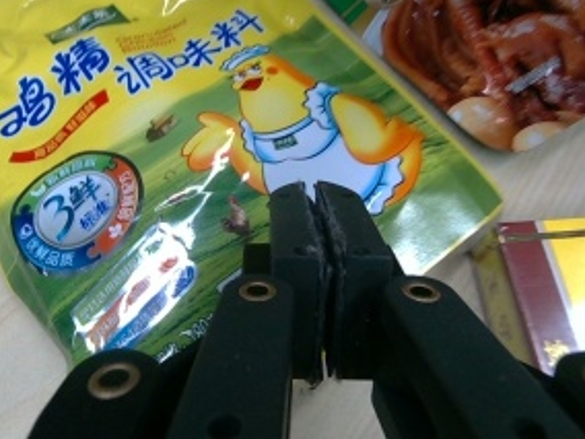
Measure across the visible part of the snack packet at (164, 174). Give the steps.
Actual size ≈ 14.4 cm
Opposite edges: (16, 293), (341, 33)
Size in the image = sqrt((341 - 16)^2 + (293 - 33)^2) = 416 px
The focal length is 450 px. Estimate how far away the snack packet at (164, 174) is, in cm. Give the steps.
Depth = focal length * actual size / size in the image = 450 * 14.4 / 416 = 15.6 cm
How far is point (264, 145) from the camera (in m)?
0.140
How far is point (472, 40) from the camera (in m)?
0.168
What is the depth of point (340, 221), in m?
0.086
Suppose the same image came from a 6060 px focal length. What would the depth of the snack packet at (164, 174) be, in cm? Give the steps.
Depth = focal length * actual size / size in the image = 6060 * 14.4 / 416 = 209.8 cm
